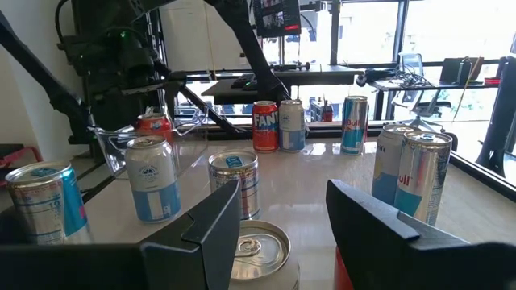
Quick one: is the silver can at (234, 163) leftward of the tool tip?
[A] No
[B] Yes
[B] Yes

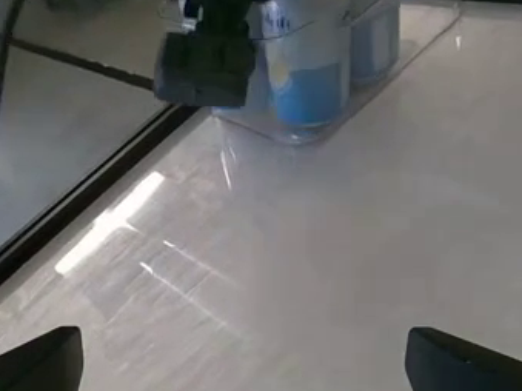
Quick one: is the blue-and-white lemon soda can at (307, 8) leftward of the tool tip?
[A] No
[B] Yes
[A] No

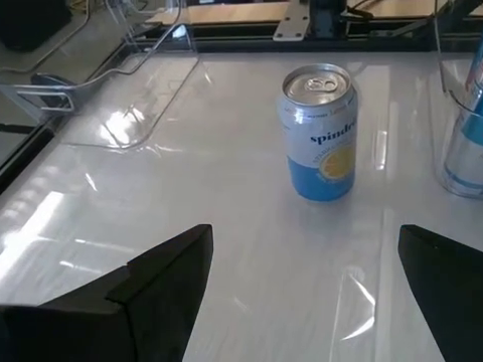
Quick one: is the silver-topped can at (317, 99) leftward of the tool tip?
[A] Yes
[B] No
[B] No

